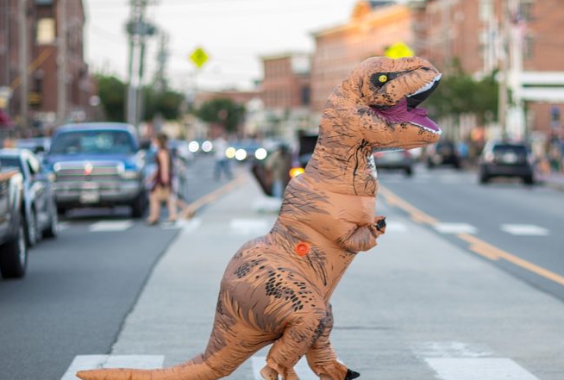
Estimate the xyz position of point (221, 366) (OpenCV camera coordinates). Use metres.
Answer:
(-0.36, 1.04, 7.75)

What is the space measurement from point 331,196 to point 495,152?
41.8m

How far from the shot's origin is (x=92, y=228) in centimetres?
2475

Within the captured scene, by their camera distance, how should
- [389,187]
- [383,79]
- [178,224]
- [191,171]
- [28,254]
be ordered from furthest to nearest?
[191,171]
[389,187]
[178,224]
[28,254]
[383,79]

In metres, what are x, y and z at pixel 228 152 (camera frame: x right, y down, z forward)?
(-2.42, -1.74, 60.29)

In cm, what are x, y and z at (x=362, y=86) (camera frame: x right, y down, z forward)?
(46, -59, 744)

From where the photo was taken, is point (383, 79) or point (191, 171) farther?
point (191, 171)

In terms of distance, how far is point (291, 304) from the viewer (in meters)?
7.36

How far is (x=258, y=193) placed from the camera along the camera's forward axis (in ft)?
129

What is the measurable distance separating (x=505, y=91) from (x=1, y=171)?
52.3m

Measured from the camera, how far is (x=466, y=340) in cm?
1066

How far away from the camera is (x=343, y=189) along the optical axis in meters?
7.43

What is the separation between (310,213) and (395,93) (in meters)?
0.83

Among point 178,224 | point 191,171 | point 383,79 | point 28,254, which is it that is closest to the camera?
point 383,79

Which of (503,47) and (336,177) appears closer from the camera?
(336,177)

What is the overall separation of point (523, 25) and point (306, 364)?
56.8 meters

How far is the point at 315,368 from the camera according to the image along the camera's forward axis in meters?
7.96

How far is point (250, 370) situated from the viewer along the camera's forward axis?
9009 millimetres

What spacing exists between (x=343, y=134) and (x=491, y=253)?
12.2 metres

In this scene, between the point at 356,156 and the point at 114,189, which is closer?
the point at 356,156

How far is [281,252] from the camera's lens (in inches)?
296

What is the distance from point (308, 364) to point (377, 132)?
175 centimetres

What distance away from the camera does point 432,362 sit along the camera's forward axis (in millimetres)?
9490
